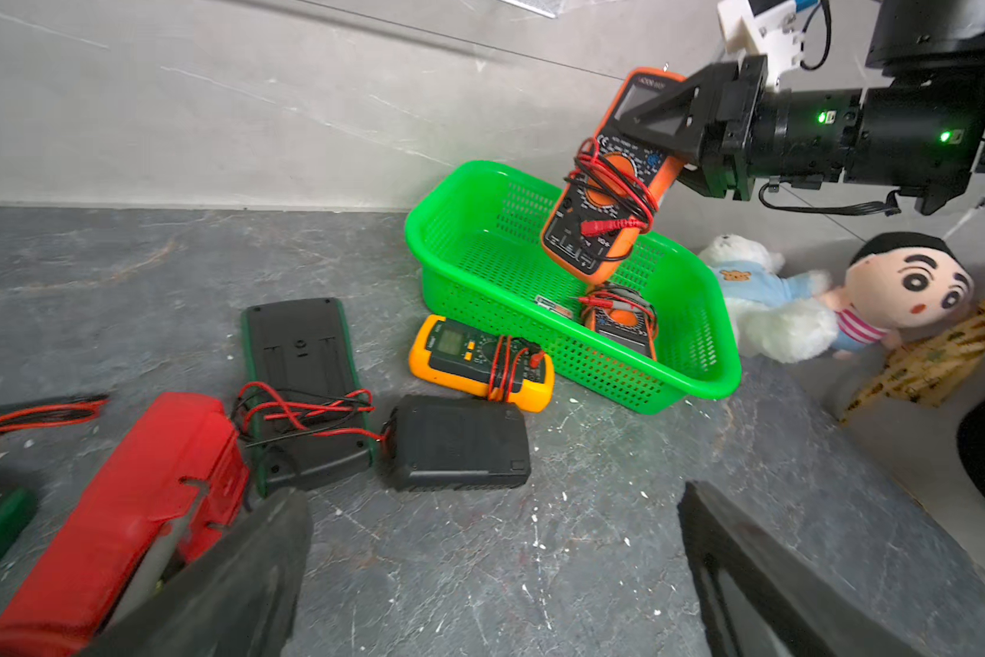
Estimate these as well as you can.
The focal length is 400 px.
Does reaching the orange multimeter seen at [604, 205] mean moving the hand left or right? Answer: right
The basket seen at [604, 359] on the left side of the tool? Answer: no
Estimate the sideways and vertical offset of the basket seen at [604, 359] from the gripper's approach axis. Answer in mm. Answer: 110mm right and 154mm down
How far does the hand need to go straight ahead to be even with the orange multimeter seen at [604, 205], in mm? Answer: roughly 273mm
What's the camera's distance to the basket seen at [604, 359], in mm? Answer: roughly 401mm
